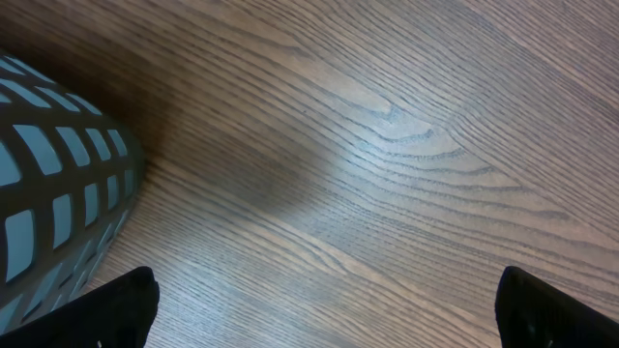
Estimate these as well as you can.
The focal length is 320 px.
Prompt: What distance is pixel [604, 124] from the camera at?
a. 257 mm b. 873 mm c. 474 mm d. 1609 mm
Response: a. 257 mm

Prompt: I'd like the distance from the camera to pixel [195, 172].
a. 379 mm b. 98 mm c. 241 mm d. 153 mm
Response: c. 241 mm

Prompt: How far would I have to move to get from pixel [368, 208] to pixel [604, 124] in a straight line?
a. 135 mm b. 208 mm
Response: b. 208 mm

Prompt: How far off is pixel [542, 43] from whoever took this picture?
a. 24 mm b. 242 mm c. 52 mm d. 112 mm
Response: b. 242 mm

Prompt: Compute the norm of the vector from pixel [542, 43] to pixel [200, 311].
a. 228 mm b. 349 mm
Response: b. 349 mm

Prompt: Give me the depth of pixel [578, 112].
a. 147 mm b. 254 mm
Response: b. 254 mm

